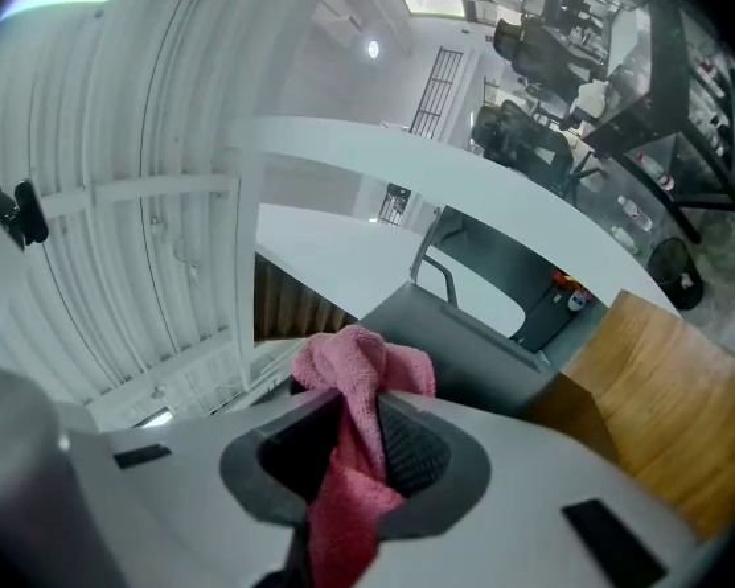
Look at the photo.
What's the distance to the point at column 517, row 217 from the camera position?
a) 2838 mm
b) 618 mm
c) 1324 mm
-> b
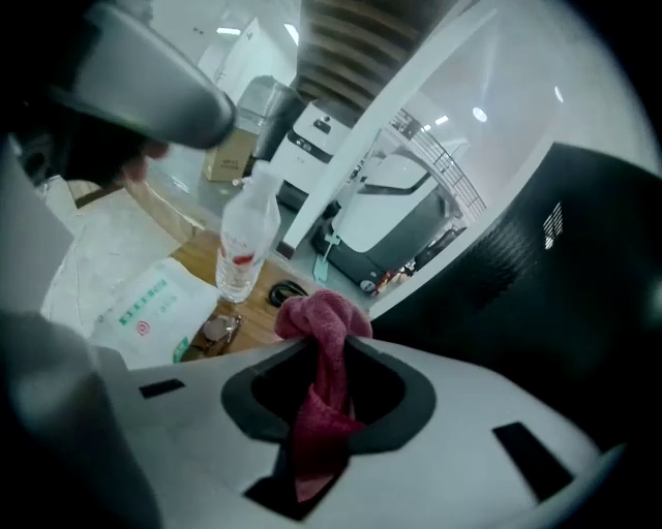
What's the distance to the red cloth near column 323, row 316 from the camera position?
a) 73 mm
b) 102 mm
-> b
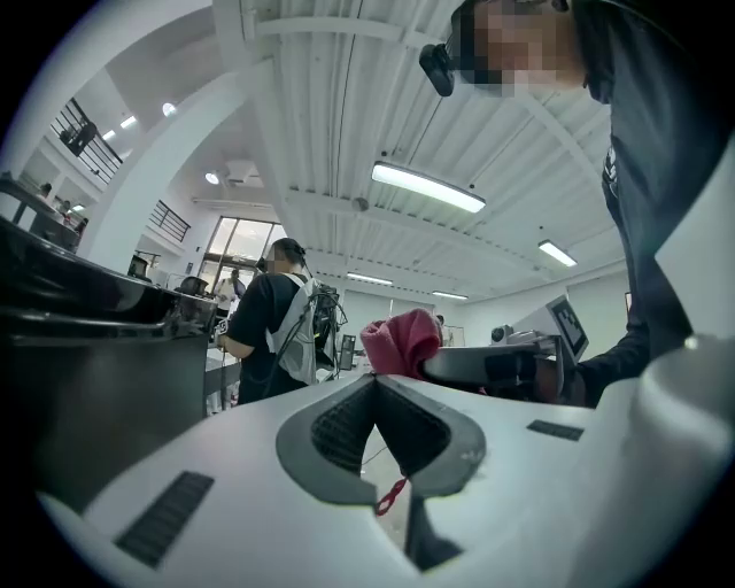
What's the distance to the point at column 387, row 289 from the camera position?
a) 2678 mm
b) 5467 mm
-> b
